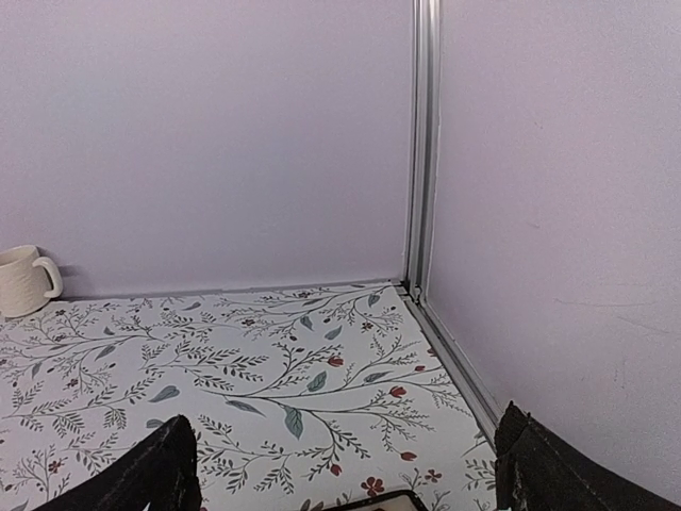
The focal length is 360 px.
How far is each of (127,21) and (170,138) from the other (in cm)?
18.5

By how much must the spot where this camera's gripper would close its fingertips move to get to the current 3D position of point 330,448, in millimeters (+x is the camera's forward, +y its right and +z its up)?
(163, -11, -100)

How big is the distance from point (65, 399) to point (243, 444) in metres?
0.200

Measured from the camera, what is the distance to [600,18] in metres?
0.169

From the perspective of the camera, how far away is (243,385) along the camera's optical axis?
32.1cm

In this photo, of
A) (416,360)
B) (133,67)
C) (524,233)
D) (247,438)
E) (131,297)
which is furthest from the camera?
(131,297)

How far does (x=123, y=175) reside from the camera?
44.0cm

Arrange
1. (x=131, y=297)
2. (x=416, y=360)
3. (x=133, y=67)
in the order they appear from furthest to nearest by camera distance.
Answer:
(x=131, y=297)
(x=133, y=67)
(x=416, y=360)

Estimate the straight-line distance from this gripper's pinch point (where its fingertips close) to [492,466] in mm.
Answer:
208

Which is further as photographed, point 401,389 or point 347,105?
point 347,105

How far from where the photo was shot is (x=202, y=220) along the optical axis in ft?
1.593

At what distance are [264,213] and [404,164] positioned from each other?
0.211m

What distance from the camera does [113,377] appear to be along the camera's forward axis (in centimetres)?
31.2

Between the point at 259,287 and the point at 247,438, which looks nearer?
the point at 247,438

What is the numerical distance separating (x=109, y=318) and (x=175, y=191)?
198mm

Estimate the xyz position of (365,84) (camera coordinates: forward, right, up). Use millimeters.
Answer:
(454, 31, 228)

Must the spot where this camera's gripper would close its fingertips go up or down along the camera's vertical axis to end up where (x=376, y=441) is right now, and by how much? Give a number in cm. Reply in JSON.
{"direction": "down", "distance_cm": 9.7}

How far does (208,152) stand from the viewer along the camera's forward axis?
1.484ft

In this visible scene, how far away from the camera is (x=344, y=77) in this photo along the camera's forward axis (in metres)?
0.445

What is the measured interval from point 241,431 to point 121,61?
1.554 ft

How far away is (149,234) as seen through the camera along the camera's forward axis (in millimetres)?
478

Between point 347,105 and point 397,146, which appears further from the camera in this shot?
point 397,146

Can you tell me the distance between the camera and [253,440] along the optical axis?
0.856 feet

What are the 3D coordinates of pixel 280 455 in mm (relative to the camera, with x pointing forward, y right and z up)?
(248, -48, -155)

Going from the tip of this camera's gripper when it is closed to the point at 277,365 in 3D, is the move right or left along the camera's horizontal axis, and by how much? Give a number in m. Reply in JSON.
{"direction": "left", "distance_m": 0.067}

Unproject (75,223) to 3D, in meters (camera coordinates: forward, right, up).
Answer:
(0.447, -0.406, 0.046)

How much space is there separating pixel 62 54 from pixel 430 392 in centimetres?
63.2
